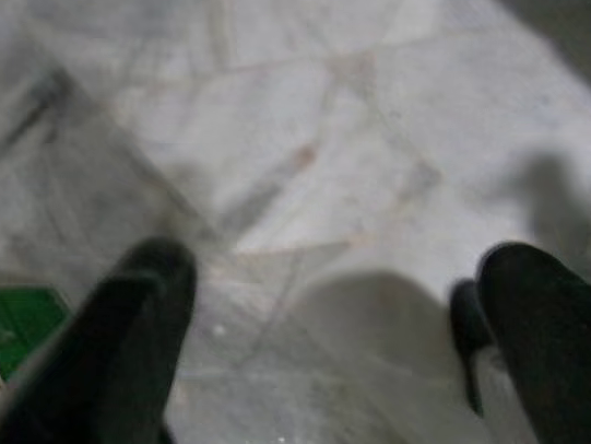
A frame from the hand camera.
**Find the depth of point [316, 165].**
~0.691 meters

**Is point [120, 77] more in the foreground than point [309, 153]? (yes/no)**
no

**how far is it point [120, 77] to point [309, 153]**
~0.394 meters

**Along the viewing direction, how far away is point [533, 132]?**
~0.622 meters

